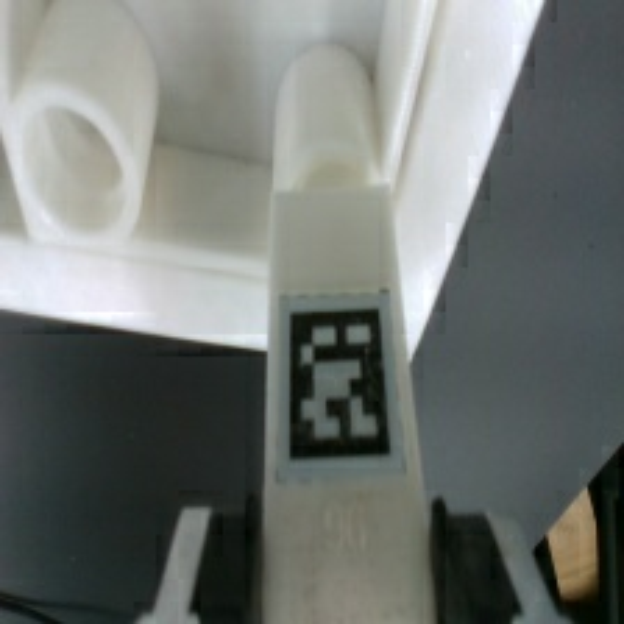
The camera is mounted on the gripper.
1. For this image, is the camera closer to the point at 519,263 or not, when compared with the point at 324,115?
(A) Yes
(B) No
(B) No
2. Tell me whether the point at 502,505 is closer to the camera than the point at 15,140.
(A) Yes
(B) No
(B) No
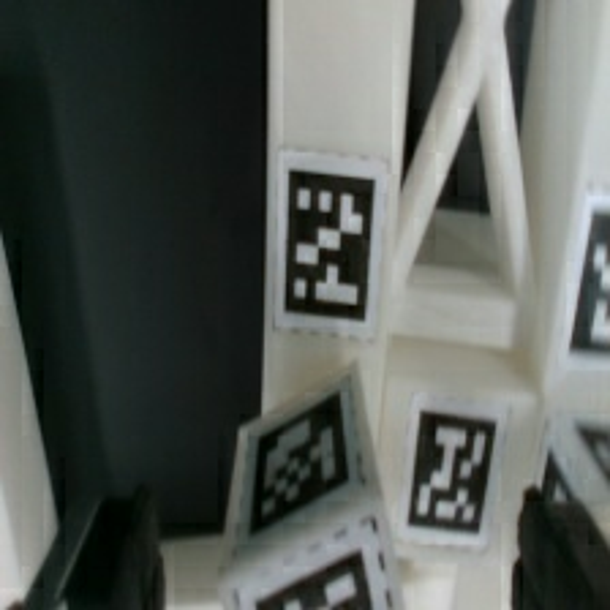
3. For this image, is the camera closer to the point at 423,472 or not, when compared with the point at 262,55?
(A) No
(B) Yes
(B) Yes
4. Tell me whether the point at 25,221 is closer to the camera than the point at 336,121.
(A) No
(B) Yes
(A) No
